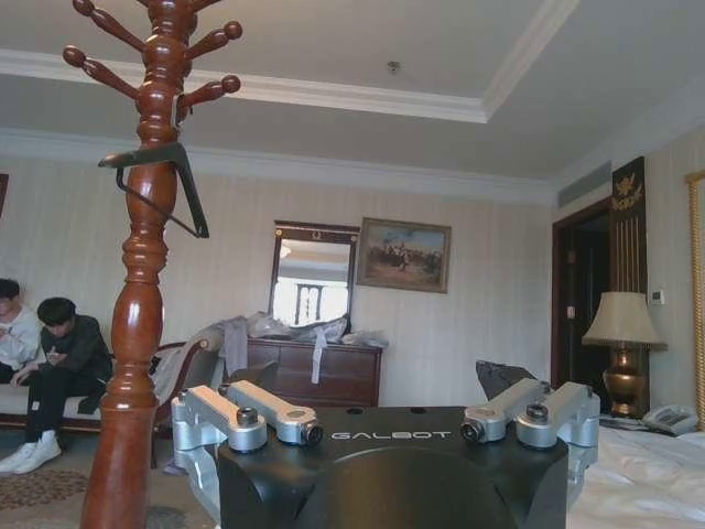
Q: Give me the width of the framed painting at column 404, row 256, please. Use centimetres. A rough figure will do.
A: It's about 82 centimetres across.
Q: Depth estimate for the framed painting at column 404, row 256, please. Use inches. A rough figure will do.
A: I'd say 154 inches.
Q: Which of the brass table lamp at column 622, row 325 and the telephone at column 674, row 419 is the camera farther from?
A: The brass table lamp is farther.
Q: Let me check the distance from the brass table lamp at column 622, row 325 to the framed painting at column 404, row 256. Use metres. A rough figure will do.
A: roughly 1.85 metres
